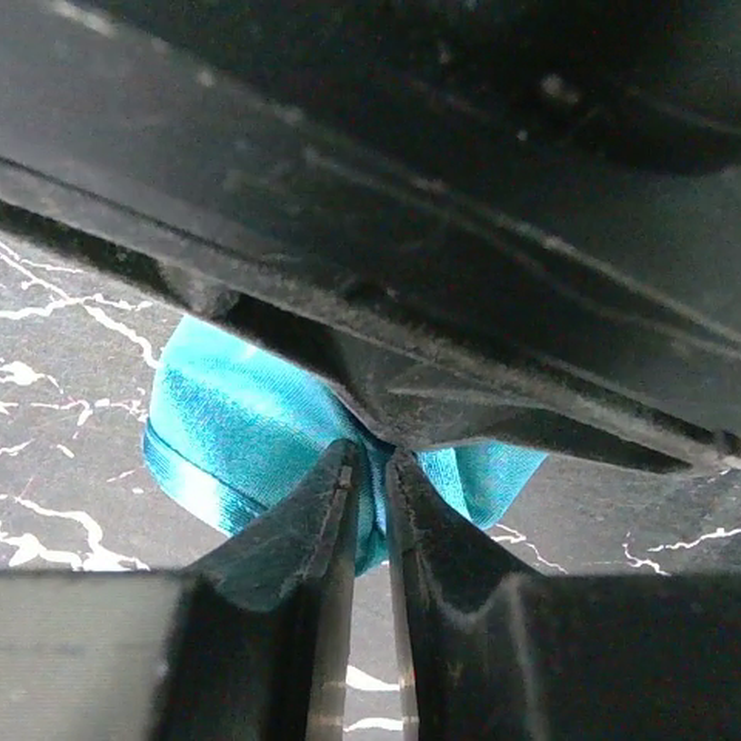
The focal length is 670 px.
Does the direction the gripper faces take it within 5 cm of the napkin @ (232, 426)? Yes.
